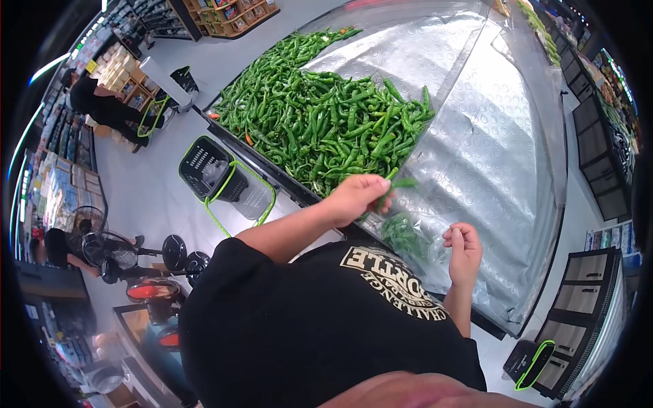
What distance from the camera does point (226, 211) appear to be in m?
1.549

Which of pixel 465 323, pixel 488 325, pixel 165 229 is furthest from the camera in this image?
pixel 165 229

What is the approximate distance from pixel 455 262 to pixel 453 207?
240 mm

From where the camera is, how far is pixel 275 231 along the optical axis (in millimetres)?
360

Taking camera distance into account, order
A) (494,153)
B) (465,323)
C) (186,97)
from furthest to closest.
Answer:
(186,97) > (494,153) > (465,323)

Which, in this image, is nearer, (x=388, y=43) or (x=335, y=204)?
(x=335, y=204)

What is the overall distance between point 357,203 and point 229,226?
1.503 m

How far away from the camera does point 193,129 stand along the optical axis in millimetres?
1802

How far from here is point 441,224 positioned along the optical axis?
1.457 ft

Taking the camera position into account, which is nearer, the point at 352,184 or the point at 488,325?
the point at 352,184

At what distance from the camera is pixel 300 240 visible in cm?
35.1

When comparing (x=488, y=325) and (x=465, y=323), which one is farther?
(x=488, y=325)

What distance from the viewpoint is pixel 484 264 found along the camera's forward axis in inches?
19.06

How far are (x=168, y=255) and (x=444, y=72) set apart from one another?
2.311 m

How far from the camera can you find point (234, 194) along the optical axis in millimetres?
1490

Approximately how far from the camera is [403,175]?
53.1 centimetres

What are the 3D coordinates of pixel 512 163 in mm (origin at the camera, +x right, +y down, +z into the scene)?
(520, -107, 413)

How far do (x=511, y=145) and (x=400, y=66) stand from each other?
389mm

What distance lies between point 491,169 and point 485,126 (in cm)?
11.9

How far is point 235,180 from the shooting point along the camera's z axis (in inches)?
54.31

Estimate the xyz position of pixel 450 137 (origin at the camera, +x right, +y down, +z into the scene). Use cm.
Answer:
(32.5, -17.1, 47.4)

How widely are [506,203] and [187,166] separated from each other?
6.079 feet

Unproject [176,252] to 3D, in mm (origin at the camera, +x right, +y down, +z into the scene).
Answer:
(-1408, 470, 1524)
